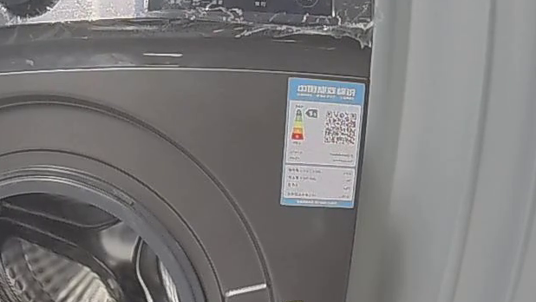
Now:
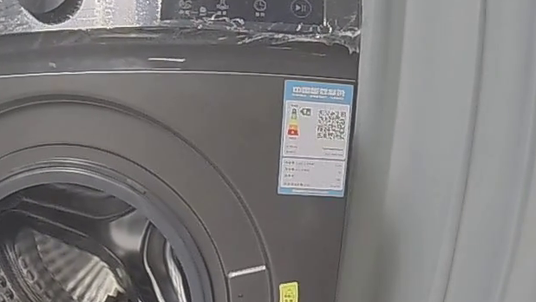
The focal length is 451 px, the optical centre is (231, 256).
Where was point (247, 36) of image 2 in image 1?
[246, 28]
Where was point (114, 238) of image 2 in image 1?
[105, 247]
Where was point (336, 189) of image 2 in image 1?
[345, 199]
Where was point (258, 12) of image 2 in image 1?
[259, 2]
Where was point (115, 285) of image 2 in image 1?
[107, 297]
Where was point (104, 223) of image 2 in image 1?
[94, 232]
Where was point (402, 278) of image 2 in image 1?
[407, 286]
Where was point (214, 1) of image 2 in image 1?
out of view
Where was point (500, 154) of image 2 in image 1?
[509, 157]
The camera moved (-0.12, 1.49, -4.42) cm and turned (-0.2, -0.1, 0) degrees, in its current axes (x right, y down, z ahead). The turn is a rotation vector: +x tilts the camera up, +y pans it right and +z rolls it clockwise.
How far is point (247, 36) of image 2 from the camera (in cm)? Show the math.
In image 1: (246, 28)
Lens distortion: too large to triangulate
Depth ≈ 38.4 cm
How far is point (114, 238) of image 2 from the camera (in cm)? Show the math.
In image 1: (105, 247)
Lens distortion: small
Without the rotation = (105, 247) rotated by (0.2, 0.1, 0) degrees = (106, 245)
Shift in x = 106 - 114 = -8 px, too small to triangulate
Depth ≈ 78.1 cm
